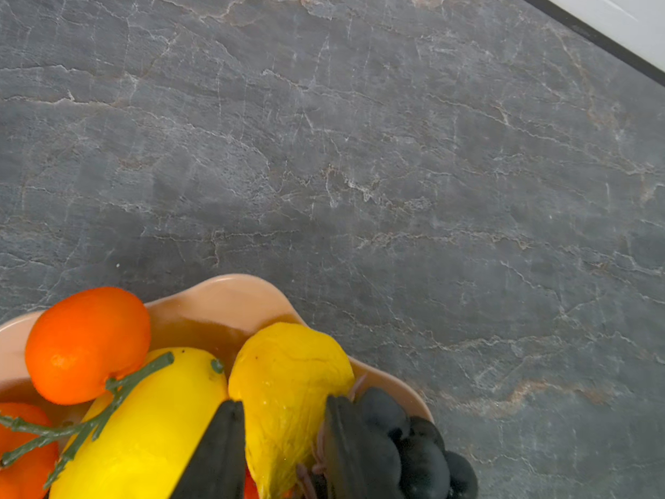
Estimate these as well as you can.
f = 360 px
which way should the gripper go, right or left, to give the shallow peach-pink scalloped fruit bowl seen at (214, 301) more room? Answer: right
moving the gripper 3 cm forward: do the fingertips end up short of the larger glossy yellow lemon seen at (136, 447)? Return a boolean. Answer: false
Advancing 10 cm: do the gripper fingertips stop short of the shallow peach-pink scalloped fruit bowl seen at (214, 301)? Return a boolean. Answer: false
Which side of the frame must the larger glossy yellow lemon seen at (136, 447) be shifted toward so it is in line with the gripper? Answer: right
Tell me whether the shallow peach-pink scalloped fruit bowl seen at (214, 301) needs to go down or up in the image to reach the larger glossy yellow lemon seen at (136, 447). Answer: down
